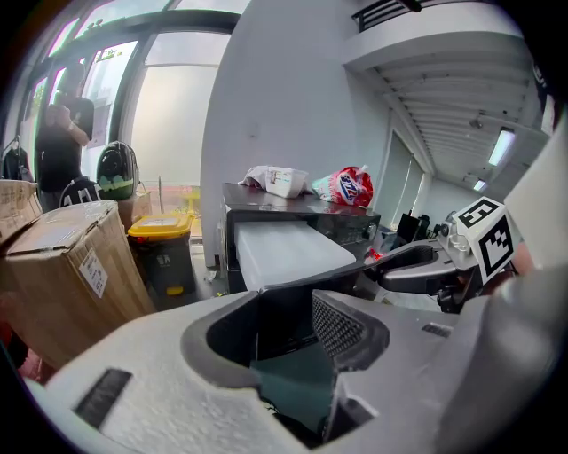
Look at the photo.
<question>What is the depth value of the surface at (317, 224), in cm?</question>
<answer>31.6</answer>
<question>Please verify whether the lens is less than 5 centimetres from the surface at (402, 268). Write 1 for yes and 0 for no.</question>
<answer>0</answer>
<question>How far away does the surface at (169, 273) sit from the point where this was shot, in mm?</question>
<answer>707</answer>
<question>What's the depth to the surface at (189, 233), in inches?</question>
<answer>28.4</answer>
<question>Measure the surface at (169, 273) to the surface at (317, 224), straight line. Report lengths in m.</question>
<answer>0.983</answer>
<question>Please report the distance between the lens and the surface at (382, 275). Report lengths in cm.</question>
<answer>15.0</answer>
